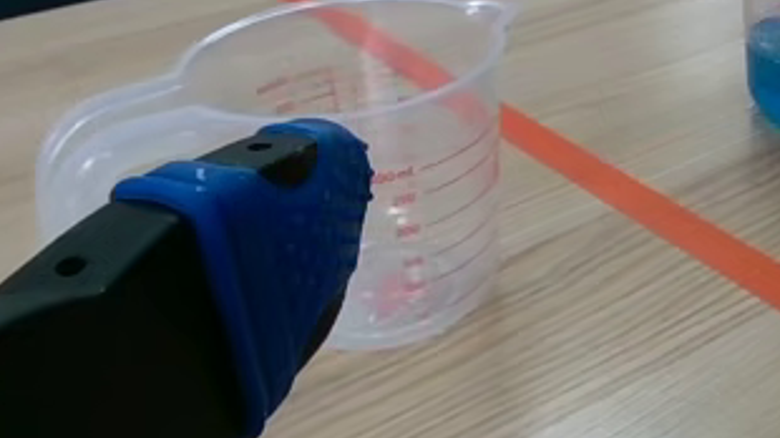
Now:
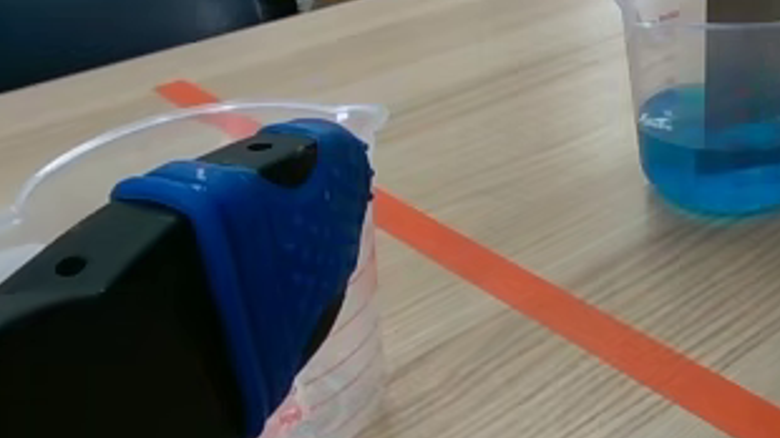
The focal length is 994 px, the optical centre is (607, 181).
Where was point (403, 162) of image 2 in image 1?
[514, 72]
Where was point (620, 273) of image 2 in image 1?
[722, 185]
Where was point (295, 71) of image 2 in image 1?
out of view
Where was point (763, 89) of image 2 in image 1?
out of view
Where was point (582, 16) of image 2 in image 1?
out of view
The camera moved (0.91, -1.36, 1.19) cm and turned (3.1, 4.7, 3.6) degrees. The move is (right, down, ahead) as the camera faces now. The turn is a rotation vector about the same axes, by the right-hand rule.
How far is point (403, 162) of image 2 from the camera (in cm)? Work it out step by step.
Same point in image 1: (514, 72)
Lens distortion: small
Corrected for the turn = (514, 72) rotated by (-3.1, -4.7, -3.6) degrees = (426, 134)
Parallax in y = 134 - 162 = -28 px
Pixels from centre = 134 - 181 = -47 px
Depth = (focal length · move down - pixels from centre · move ahead) / parallax = (994 · (-1.36) - (-47) · 1.19) / (-28) = (-1351.84 - (-55.93)) / (-28) = -1295.91 / (-28) = 46.3 cm
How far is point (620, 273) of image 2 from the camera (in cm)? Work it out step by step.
Same point in image 1: (722, 185)
Lens distortion: small
Corrected for the turn = (722, 185) rotated by (-3.1, -4.7, -3.6) degrees = (642, 234)
Parallax in y = 234 - 273 = -39 px
Pixels from centre = 234 - 181 = 53 px
Depth = (focal length · move down - pixels from centre · move ahead) / parallax = (994 · (-1.36) - 53 · 1.19) / (-39) = (-1351.84 - 63.07) / (-39) = -1414.91 / (-39) = 36.3 cm
